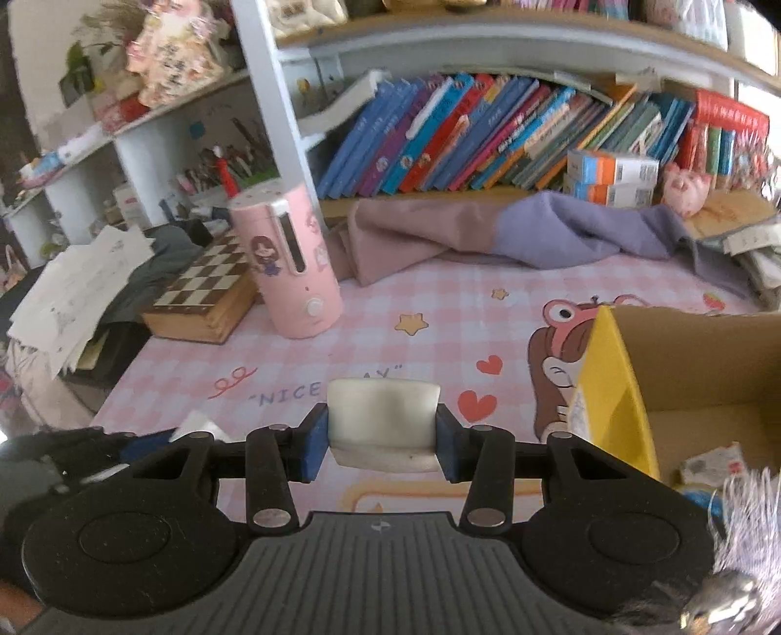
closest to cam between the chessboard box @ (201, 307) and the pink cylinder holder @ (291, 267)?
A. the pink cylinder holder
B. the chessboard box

A

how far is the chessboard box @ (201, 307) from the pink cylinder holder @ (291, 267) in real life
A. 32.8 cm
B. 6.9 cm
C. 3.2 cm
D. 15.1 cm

D

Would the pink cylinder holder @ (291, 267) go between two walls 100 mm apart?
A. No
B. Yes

B

